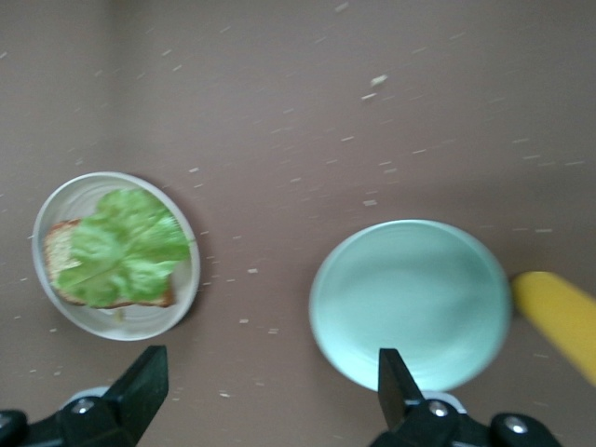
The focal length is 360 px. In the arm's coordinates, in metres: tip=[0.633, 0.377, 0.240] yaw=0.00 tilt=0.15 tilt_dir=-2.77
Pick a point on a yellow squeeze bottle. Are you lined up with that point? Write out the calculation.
Yellow squeeze bottle: pixel (559, 322)
Where the gripper would land: (318, 242)
Error right in the picture: about 0.205 m
Error up in the picture: about -0.044 m
Picture right, in the arm's axes = (cos(yaw), sin(yaw)) = (cos(0.00), sin(0.00)) = (1.000, 0.000)
Picture up, in the arm's axes = (-sin(yaw), cos(yaw)) = (0.000, 1.000)
Move = error right * picture right + error up * picture up = 0.205 * (1.000, 0.000) + (-0.044) * (0.000, 1.000) = (0.205, -0.044) m
Target = tip + move = (0.633, 0.377) + (0.205, -0.044) = (0.838, 0.333) m
Distance to move = sqrt(0.205^2 + (-0.044)^2) = 0.210 m
Lined up (within 0.02 m)? 0.210 >= 0.02, so no
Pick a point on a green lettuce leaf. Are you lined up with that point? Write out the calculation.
Green lettuce leaf: pixel (120, 246)
Where the gripper would land: (318, 242)
Error right in the picture: about -0.221 m
Error up in the picture: about -0.003 m
Picture right, in the arm's axes = (cos(yaw), sin(yaw)) = (cos(0.00), sin(0.00)) = (1.000, 0.000)
Picture up, in the arm's axes = (-sin(yaw), cos(yaw)) = (0.000, 1.000)
Move = error right * picture right + error up * picture up = -0.221 * (1.000, 0.000) + (-0.003) * (0.000, 1.000) = (-0.221, -0.003) m
Target = tip + move = (0.633, 0.377) + (-0.221, -0.003) = (0.412, 0.374) m
Distance to move = sqrt((-0.221)^2 + (-0.003)^2) = 0.221 m
Lined up (within 0.02 m)? 0.221 >= 0.02, so no
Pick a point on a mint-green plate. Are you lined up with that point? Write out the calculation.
Mint-green plate: pixel (409, 302)
Where the gripper would land: (318, 242)
Error right in the picture: about 0.101 m
Error up in the picture: about -0.065 m
Picture right, in the arm's axes = (cos(yaw), sin(yaw)) = (cos(0.00), sin(0.00)) = (1.000, 0.000)
Picture up, in the arm's axes = (-sin(yaw), cos(yaw)) = (0.000, 1.000)
Move = error right * picture right + error up * picture up = 0.101 * (1.000, 0.000) + (-0.065) * (0.000, 1.000) = (0.101, -0.065) m
Target = tip + move = (0.633, 0.377) + (0.101, -0.065) = (0.734, 0.312) m
Distance to move = sqrt(0.101^2 + (-0.065)^2) = 0.120 m
Lined up (within 0.02 m)? 0.120 >= 0.02, so no
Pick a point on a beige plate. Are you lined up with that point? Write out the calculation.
Beige plate: pixel (182, 296)
Where the gripper would land: (318, 242)
Error right in the picture: about -0.158 m
Error up in the picture: about -0.065 m
Picture right, in the arm's axes = (cos(yaw), sin(yaw)) = (cos(0.00), sin(0.00)) = (1.000, 0.000)
Picture up, in the arm's axes = (-sin(yaw), cos(yaw)) = (0.000, 1.000)
Move = error right * picture right + error up * picture up = -0.158 * (1.000, 0.000) + (-0.065) * (0.000, 1.000) = (-0.158, -0.065) m
Target = tip + move = (0.633, 0.377) + (-0.158, -0.065) = (0.475, 0.312) m
Distance to move = sqrt((-0.158)^2 + (-0.065)^2) = 0.171 m
Lined up (within 0.02 m)? 0.171 >= 0.02, so no
